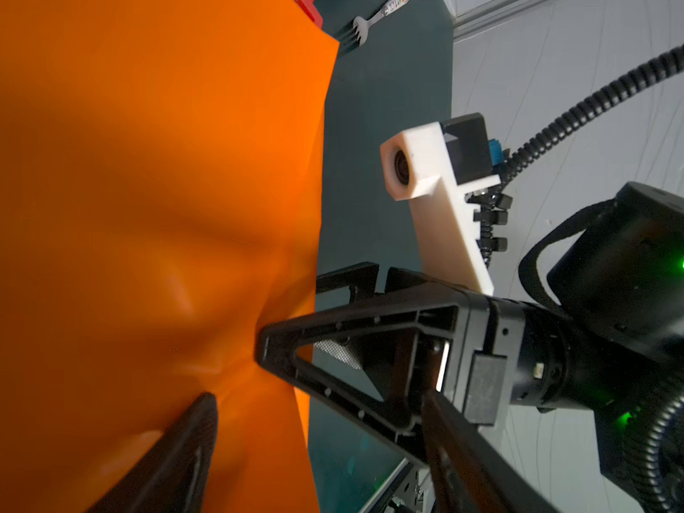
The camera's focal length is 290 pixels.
Does pixel <642, 337> lie farther from the camera than pixel <497, 457>?
Yes
depth from camera for pixel <402, 137>
Report lengths in centimetres. No need to be exact. Don't use digits.
Thirteen centimetres
Am I right that pixel <660, 313> is closer to the camera than pixel <604, 42>, or not?
Yes
Find the distance between pixel <99, 494> and the camera. Report lengths in centimetres. No need to be exact. Don't use digits.
Eight centimetres
